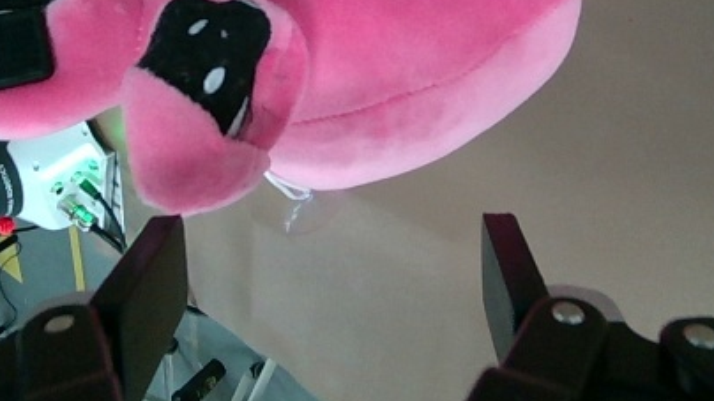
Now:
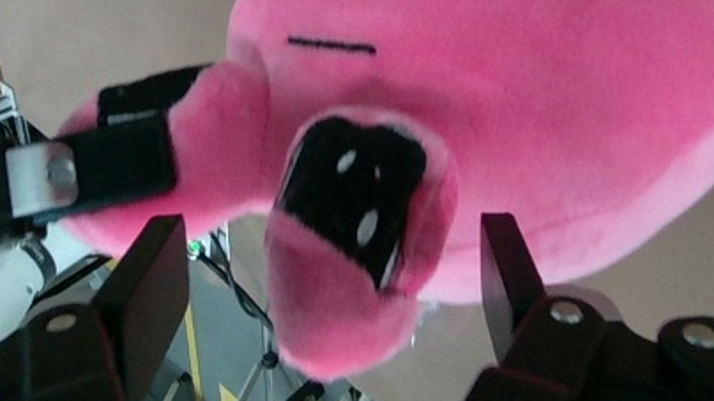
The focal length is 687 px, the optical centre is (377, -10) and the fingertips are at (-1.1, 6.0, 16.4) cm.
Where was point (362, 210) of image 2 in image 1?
[209, 65]
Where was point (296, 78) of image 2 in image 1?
out of view
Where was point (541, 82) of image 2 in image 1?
out of view
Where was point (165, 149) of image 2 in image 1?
[42, 38]
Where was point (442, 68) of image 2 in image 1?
out of view
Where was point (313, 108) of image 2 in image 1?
out of view
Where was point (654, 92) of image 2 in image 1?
out of view
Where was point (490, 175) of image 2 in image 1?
[337, 52]
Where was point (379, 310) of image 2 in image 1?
[225, 150]
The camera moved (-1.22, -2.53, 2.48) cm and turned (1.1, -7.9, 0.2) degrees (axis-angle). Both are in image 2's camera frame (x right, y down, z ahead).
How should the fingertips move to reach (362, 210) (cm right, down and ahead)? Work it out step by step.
In image 1: (209, 65)
Lens distortion: small
Corrected for the turn = (209, 65) rotated by (-1.1, 7.9, -0.2) degrees = (307, 77)
Disparity in y = 77 - 210 = -133 px
Pixels from centre = 77 - (-10) = 87 px
Depth = (focal length * move down - pixels from centre * move ahead) / disparity = (687 * (-2.53) - 87 * 2.48) / (-133) = (-1738.11 - 215.76) / (-133) = -1953.87 / (-133) = 14.7 cm
Right of the camera = (x - centre x) * depth / focal length = (362 - 377) * 14.7 / 687 = -0.3 cm
Down from the camera = (y - centre y) * depth / focal length = (210 - (-10)) * 14.7 / 687 = 4.7 cm
Offset = (right, down, depth) - fingertips = (-0.3, 4.7, 14.7) - (-1.1, 6.0, 16.4) = (0.8, -1.3, -1.7) cm
Is that point where the fingertips would close? maybe
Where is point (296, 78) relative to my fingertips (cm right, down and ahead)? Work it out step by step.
In image 1: out of view, so can't triangulate
Depth by eye ~ 20.3 cm
Right of the camera = (x - centre x) * depth / focal length = (296 - 377) * 20.3 / 687 = -2.4 cm
Down from the camera = (y - centre y) * depth / focal length = (78 - (-10)) * 20.3 / 687 = 2.6 cm
Offset = (right, down, depth) - fingertips = (-2.4, 2.6, 20.3) - (-1.1, 6.0, 16.4) = (-1.3, -3.4, 3.9) cm
Is that point where the fingertips would close? no
